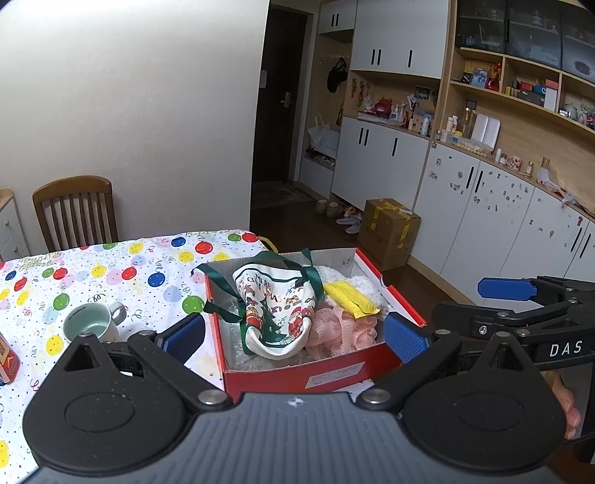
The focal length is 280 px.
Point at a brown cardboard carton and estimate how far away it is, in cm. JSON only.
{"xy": [389, 229], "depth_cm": 175.8}
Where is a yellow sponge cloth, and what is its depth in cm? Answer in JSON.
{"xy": [341, 291], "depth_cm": 37.5}
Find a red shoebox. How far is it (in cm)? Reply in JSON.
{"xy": [331, 373], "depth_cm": 31.0}
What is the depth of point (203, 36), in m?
0.911
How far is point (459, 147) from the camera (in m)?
1.505
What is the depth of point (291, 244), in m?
2.098
